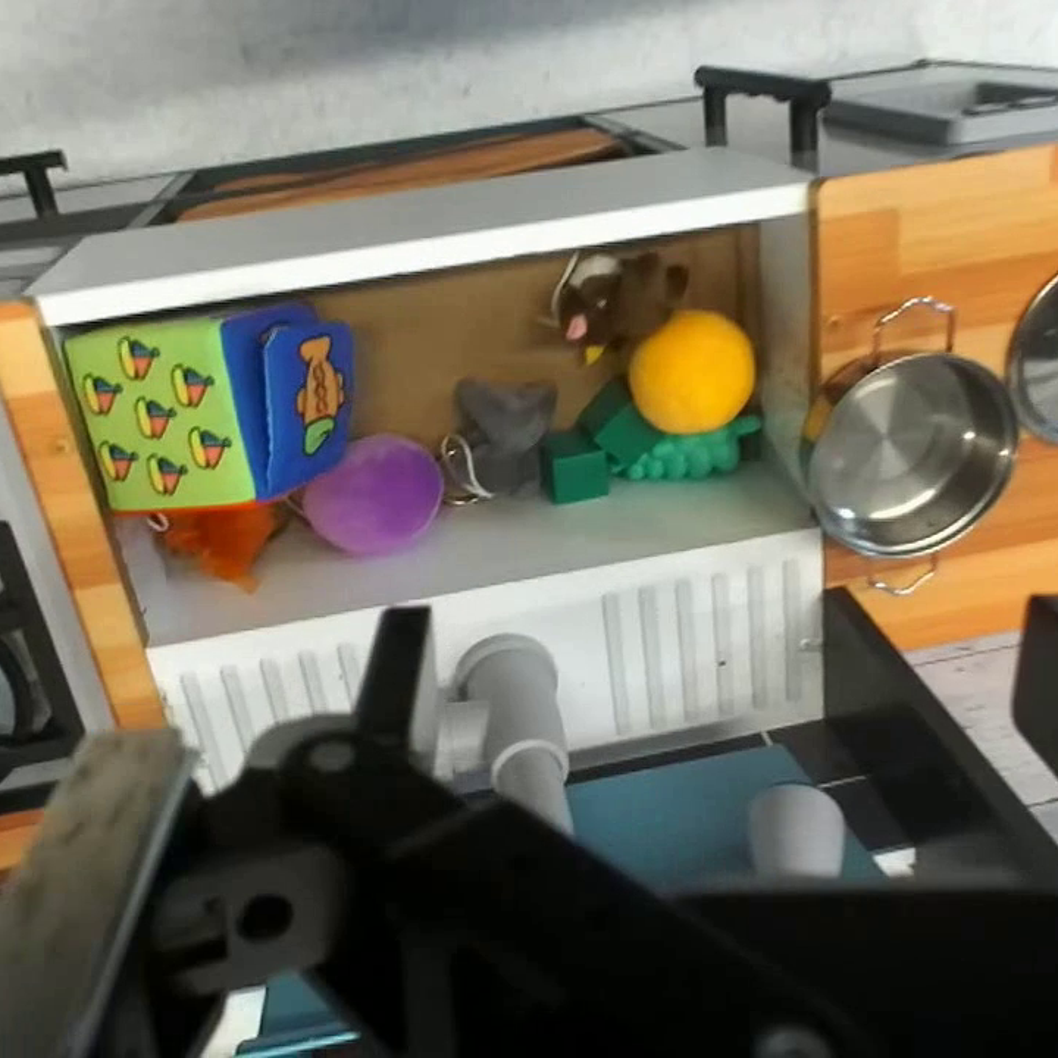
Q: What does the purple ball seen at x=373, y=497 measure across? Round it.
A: I'd estimate 7 cm.
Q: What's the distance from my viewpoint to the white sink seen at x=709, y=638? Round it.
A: 53 cm from the camera.
